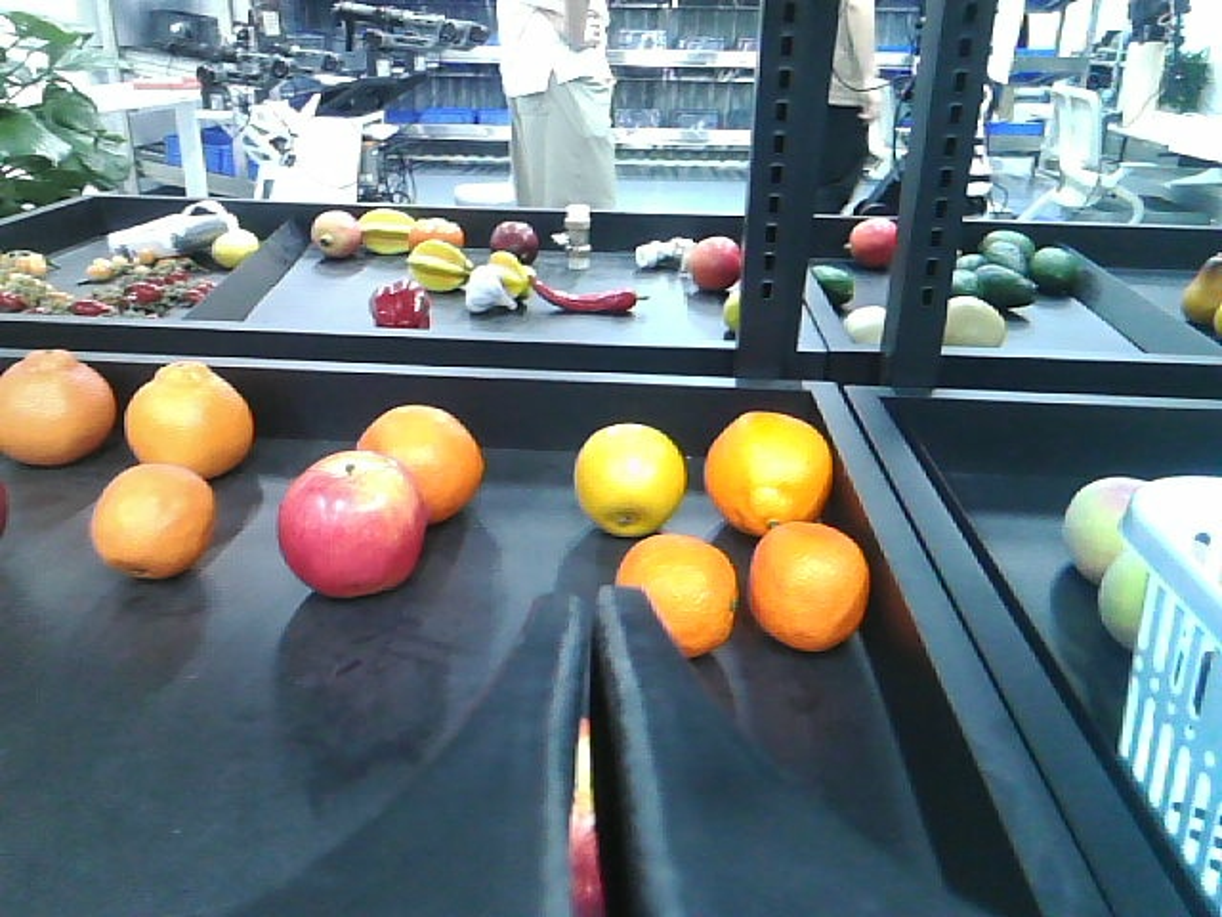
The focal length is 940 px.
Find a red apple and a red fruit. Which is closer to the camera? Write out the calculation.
Red apple: pixel (354, 516), depth ≈ 58.7 cm
Red fruit: pixel (875, 237), depth ≈ 148.6 cm
Compare the depths: 58.7 < 148.6
Closer to the camera: red apple
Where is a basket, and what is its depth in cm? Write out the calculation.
Position in the image: (1186, 749)
Opposite edges: (1170, 478), (1170, 835)
Span in pixels = 835 - 478 = 357 px
Physical span ≈ 16.0 cm
Depth = focal length · physical span / span in pixels = 940 · 16.0 / 357 = 42.1 cm
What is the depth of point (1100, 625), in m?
0.62
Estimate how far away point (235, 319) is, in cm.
120.6
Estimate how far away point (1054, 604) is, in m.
0.64
